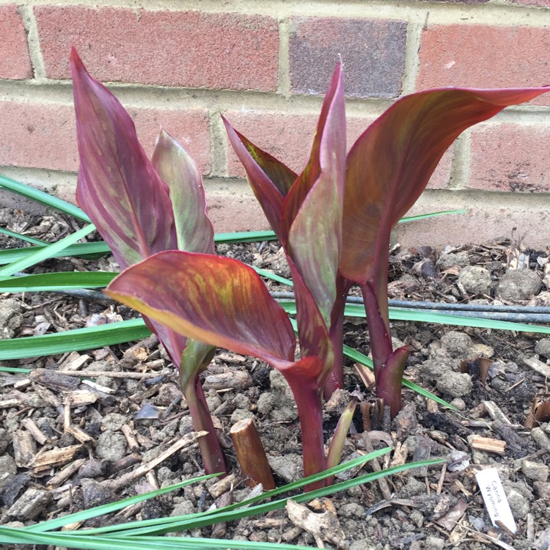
Query: hey which is further back, the dark brown brick near x=356, y=51 or the wood chip near x=155, y=461
Result: That would be the dark brown brick.
Query: hey which is further back, the red brick near x=162, y=45 or the green grass blade near x=234, y=506
Result: That would be the red brick.
Query: hey which is further back, pixel x=526, y=427 or pixel x=532, y=160
Result: That would be pixel x=532, y=160.
Query: hey which is further back, pixel x=235, y=213 or pixel x=233, y=376
Result: That would be pixel x=235, y=213.
Query: how far away is the dark brown brick near x=356, y=51 from the wood chip near x=155, y=461
A rough figure will do.
Result: It's about 0.40 meters.
